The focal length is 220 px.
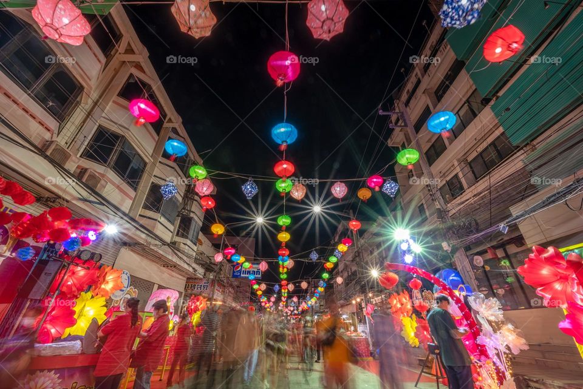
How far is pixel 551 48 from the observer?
695 cm

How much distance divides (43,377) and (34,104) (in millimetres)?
7647

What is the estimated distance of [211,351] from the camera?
6.27 m

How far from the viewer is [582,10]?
20.5 feet

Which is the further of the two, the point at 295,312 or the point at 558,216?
the point at 295,312

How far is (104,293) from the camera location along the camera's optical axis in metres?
6.45

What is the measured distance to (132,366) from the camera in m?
3.53

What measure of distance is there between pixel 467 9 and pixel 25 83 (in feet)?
37.2

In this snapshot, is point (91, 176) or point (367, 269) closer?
point (91, 176)

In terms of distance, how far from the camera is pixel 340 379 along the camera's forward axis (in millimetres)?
4309

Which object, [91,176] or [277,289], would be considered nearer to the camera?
[91,176]

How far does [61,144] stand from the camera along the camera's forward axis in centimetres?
746

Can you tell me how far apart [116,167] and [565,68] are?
16.7 metres

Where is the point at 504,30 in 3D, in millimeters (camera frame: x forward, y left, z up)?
(5168, -4949, 3826)

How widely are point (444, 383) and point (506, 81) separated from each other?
36.7ft

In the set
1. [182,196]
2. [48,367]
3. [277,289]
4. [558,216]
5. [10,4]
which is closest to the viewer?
[48,367]

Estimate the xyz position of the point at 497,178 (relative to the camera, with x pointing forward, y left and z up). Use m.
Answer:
(9.69, -8.99, 0.69)

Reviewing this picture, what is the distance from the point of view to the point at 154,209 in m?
13.2

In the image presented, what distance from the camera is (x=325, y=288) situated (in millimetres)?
47156

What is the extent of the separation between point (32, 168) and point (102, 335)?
19.2ft

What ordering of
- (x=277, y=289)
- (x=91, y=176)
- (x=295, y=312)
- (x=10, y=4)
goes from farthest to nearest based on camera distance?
1. (x=295, y=312)
2. (x=277, y=289)
3. (x=91, y=176)
4. (x=10, y=4)

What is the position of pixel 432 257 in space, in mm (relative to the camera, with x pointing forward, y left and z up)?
(13336, -8471, -3753)

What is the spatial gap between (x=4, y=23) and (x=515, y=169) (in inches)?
671
